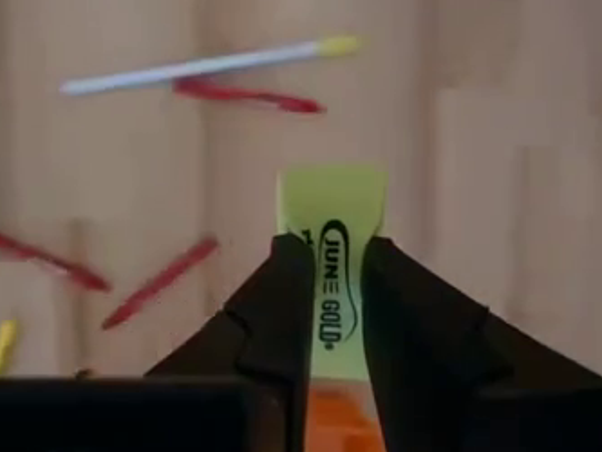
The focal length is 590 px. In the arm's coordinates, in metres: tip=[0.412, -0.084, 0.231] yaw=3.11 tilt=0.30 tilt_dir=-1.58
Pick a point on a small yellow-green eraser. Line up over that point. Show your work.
Small yellow-green eraser: at (333, 203)
Where the gripper would land: (345, 271)
Error right in the picture ~ -0.002 m
Error up in the picture ~ 0.014 m
Picture right, in the arm's axes = (cos(yaw), sin(yaw)) = (cos(3.11), sin(3.11)) = (-1.000, 0.032)
Picture up, in the arm's axes = (-sin(yaw), cos(yaw)) = (-0.032, -1.000)
Move = error right * picture right + error up * picture up = -0.002 * (-1.000, 0.032) + 0.014 * (-0.032, -1.000) = (0.002, -0.014) m
Target = tip + move = (0.412, -0.084) + (0.002, -0.014) = (0.414, -0.098) m
Length of the move = sqrt(0.002**2 + (-0.014)**2) = 0.014 m
Lined up before the move (within 0.02 m)? 0.014 < 0.02, so yes
